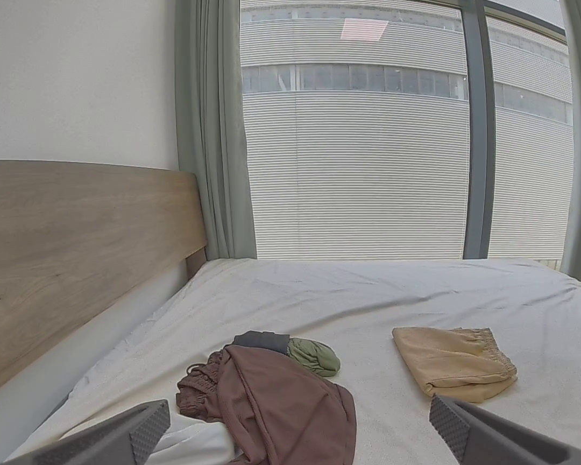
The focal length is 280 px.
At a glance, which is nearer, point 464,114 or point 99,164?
point 99,164

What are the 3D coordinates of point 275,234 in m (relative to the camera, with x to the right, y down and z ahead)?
(-0.088, 0.010, 1.599)

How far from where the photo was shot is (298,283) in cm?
112.0

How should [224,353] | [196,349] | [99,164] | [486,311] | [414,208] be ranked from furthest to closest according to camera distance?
[414,208], [486,311], [99,164], [196,349], [224,353]

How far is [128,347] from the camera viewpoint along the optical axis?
0.643 metres

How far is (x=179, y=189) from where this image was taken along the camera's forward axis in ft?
4.035

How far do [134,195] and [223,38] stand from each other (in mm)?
980

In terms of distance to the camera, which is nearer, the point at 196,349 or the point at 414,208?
the point at 196,349

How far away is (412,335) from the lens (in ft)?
2.082

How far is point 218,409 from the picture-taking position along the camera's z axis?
0.373 metres

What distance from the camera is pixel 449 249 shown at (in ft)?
5.266

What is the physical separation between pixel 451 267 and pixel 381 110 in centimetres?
95.1

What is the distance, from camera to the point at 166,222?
1.080 metres

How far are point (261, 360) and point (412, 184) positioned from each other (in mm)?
1407

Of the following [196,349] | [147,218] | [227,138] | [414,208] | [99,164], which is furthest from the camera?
[414,208]

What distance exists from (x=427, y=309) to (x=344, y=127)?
109.4 centimetres

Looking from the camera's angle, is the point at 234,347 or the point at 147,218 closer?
the point at 234,347

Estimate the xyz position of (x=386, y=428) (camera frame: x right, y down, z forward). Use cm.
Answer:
(16.7, 33.3, 39.2)

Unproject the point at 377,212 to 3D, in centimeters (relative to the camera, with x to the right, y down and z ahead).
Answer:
(50.8, -12.3, 158.1)

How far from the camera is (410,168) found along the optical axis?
1.544 meters

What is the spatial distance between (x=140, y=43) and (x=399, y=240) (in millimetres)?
1660

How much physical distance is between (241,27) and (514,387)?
6.589 feet

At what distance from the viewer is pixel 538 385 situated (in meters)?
0.415
